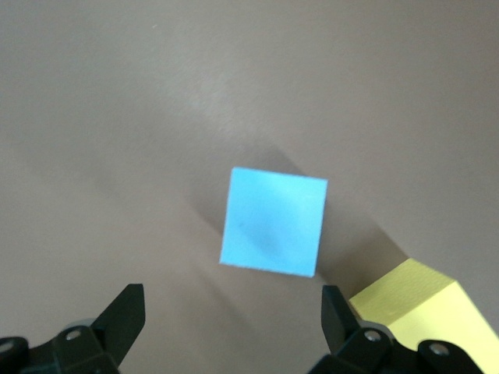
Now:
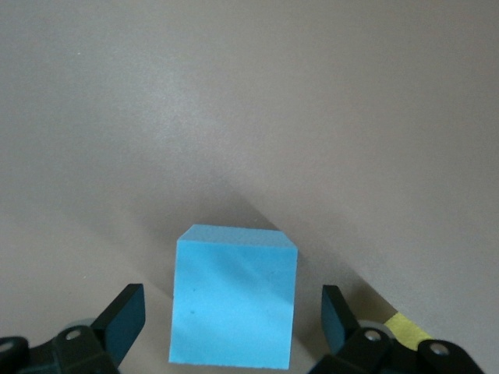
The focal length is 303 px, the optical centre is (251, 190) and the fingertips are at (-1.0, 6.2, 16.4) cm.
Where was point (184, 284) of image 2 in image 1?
[237, 206]
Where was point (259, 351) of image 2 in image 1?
[290, 260]
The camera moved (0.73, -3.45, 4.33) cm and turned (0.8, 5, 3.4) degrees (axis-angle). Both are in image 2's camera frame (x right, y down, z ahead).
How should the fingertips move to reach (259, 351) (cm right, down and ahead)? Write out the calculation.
Match in image 1: (290, 260)
Lens distortion: small
Without the rotation = (290, 260) rotated by (-0.8, -5, -3.4) degrees = (268, 262)
Parallax in y = 262 - 351 = -89 px
Pixels from centre = 262 - 190 = 72 px
Depth = (focal length * move down - pixels from centre * move ahead) / parallax = (303 * (-3.45) - 72 * 4.33) / (-89) = (-1045.35 - 311.76) / (-89) = -1357.11 / (-89) = 15.2 cm
Right of the camera = (x - centre x) * depth / focal length = (259 - 251) * 15.2 / 303 = 0.4 cm
Down from the camera = (y - centre y) * depth / focal length = (351 - 190) * 15.2 / 303 = 8.1 cm
Offset = (right, down, depth) - fingertips = (0.4, 8.1, 15.2) - (-1.0, 6.2, 16.4) = (1.4, 1.9, -1.2) cm
If I closed now, would that point be between the fingertips? no
